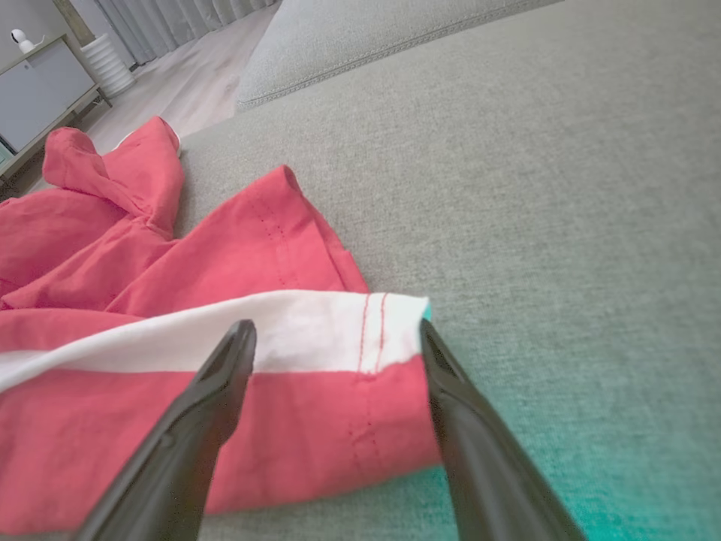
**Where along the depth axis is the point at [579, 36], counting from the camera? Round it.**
21 cm

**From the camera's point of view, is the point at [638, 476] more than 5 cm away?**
yes

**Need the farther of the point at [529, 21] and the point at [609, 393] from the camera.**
the point at [529, 21]

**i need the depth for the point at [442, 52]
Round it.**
26 cm

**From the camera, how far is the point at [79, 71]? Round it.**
232 cm

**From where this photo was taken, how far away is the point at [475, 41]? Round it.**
25 cm

